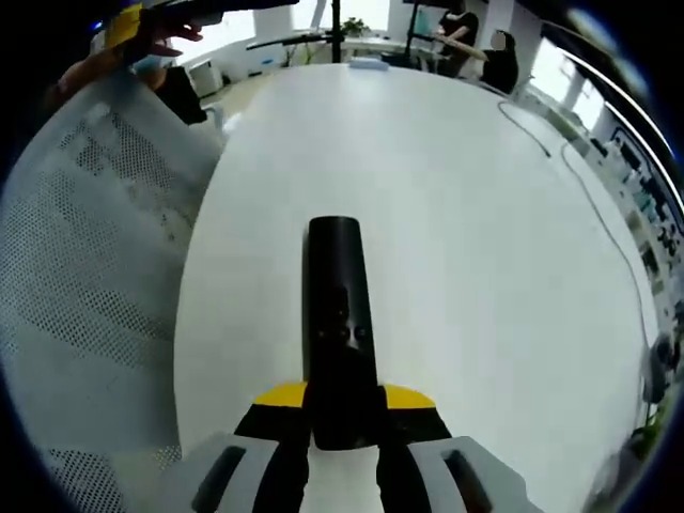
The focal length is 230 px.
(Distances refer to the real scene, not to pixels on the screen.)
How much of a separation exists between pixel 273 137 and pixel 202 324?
0.758 ft

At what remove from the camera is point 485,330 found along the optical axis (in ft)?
0.455

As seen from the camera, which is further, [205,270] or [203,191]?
[203,191]

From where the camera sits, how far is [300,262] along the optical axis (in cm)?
16.0

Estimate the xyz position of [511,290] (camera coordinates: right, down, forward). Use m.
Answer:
(0.143, 0.012, 0.152)

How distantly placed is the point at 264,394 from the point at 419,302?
11.2 cm

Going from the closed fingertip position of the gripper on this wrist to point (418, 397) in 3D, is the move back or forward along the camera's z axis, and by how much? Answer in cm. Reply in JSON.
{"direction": "back", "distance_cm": 4.1}

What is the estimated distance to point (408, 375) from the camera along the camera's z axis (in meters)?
0.127

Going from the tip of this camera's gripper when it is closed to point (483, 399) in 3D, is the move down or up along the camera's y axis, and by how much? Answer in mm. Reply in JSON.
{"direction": "down", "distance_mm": 31}

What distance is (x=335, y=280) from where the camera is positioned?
0.130 m

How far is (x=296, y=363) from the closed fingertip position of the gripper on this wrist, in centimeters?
3.9

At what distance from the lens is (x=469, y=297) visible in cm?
15.0

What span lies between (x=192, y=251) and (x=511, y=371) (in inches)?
10.80

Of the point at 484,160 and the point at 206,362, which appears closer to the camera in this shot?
the point at 206,362

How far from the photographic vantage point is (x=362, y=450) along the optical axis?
10.7 centimetres

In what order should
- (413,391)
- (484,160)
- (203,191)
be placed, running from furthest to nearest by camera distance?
(484,160)
(203,191)
(413,391)

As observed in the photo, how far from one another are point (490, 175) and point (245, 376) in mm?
324

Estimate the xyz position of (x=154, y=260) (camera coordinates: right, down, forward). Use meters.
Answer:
(-0.165, -0.014, 0.149)

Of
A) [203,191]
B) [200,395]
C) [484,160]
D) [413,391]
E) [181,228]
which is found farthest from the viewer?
[484,160]

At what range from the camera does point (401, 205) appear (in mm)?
186

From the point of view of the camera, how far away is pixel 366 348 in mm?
116

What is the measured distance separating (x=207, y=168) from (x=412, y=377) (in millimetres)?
287

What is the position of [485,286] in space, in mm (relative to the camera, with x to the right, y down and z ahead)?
(114, 9, 154)

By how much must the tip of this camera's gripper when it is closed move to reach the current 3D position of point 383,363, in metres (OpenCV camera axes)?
(0.014, -0.001, 0.003)

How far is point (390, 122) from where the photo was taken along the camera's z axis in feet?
0.848

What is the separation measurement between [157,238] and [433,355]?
0.244 meters

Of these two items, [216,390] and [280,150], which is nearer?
[216,390]
